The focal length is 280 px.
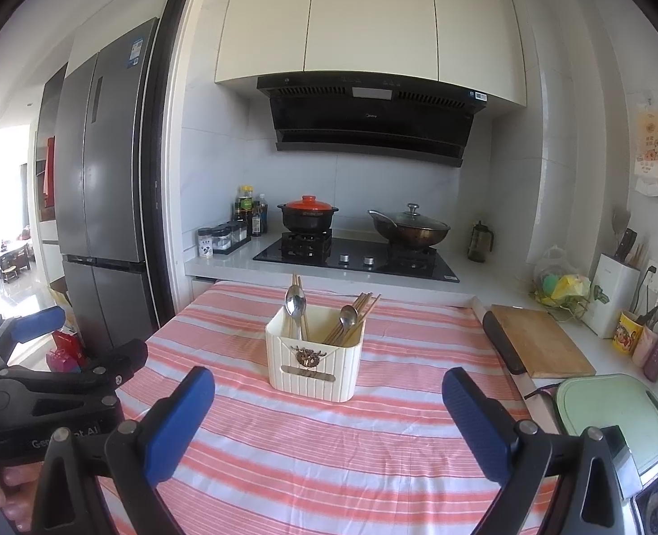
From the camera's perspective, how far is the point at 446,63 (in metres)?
0.75

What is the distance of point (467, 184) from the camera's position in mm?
1218

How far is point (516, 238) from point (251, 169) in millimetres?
1287

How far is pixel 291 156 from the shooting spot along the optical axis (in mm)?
1313

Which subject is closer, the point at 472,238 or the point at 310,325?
the point at 310,325

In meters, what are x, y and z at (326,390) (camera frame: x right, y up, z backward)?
(-0.004, -0.211, -0.442)

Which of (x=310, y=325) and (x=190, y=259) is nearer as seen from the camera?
(x=310, y=325)

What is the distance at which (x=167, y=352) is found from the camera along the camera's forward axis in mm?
518

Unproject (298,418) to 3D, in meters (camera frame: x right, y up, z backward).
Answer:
(-0.051, -0.248, -0.404)

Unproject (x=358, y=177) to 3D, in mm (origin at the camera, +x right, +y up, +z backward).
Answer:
(143, 441, -1302)

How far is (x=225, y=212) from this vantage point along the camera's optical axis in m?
1.21

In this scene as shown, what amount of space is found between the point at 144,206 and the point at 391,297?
2.954 feet

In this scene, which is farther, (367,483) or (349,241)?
(349,241)

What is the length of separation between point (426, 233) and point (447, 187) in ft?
1.51

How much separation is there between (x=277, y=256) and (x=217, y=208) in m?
0.39

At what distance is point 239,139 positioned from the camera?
1.22 metres

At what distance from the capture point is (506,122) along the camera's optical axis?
3.072ft

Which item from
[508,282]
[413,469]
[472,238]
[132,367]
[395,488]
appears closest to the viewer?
[132,367]

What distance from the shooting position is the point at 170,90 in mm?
664

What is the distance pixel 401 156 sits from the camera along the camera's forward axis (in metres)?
1.17

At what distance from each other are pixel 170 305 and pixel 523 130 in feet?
5.07

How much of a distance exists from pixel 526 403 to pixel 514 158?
0.97 metres

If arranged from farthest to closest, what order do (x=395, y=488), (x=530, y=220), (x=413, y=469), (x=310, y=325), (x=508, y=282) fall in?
(x=508, y=282), (x=530, y=220), (x=310, y=325), (x=413, y=469), (x=395, y=488)
